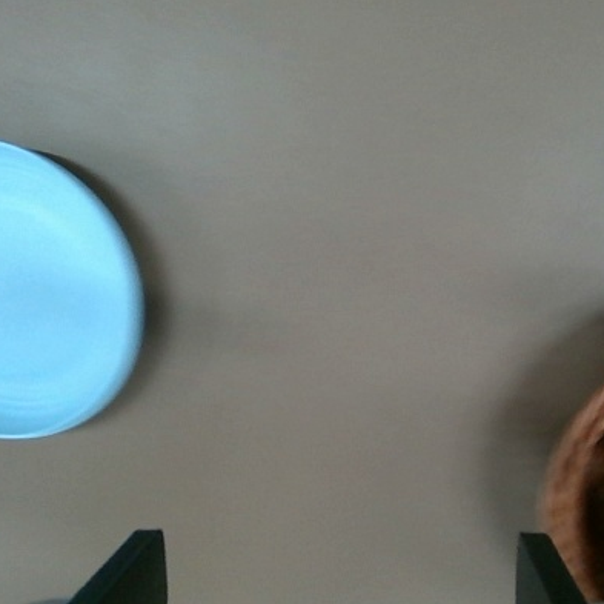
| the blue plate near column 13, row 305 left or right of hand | Left |
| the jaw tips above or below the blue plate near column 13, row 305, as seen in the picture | Below |
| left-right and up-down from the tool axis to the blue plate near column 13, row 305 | 24.2 cm left, 6.6 cm up |
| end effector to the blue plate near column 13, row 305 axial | 24.9 cm |
